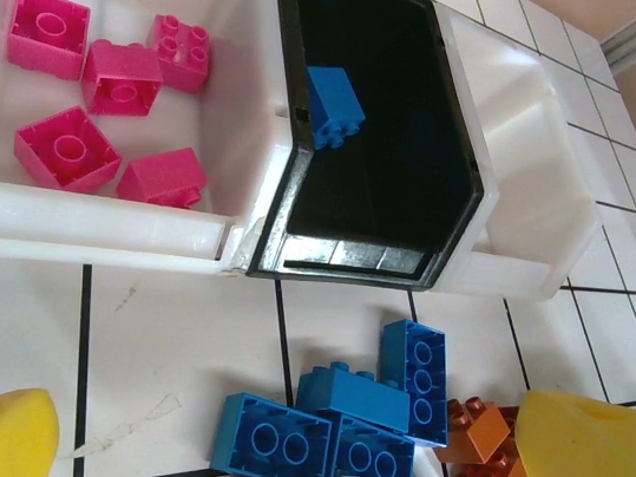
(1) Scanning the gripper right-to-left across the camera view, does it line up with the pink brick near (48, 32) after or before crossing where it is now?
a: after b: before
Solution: a: after
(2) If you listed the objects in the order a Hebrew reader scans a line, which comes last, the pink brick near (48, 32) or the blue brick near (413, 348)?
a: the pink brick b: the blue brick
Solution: a: the pink brick
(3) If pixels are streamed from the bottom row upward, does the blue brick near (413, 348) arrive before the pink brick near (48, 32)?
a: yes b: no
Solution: a: yes
